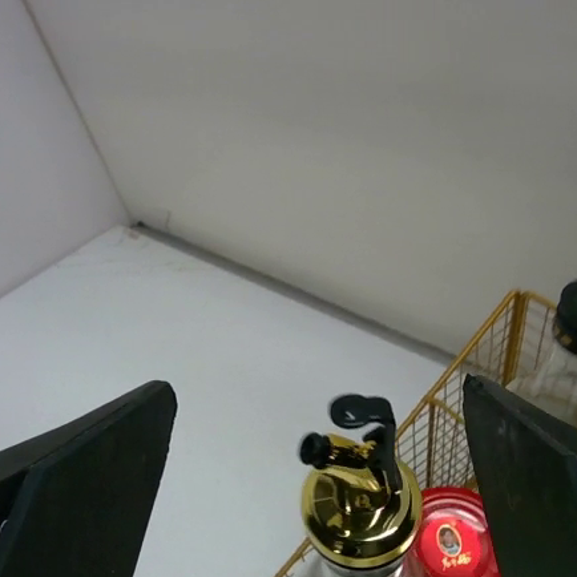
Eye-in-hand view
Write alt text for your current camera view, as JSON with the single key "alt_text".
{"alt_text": "Two dark gripper fingers above a white surface, with a gold-topped container, a red-lidded jar and a gold wire basket at the lower right."}
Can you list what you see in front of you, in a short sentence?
I see a container with a shiny gold top and black spout, a red-lidded jar, a clear container with a black lid, and a gold wire basket, with my dark gripper fingers at the edges.
The rack at 513,325: still ahead of the fingertips after they advance 0.09 meters in the direction they face? Return a boolean.
True
Camera-to-gold-topped bottle at 360,497 range? No need to be exact. Tell me briefly.
0.15 meters or so.
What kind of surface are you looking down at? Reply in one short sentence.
It is a plain, smooth white surface that meets pale walls at the back.
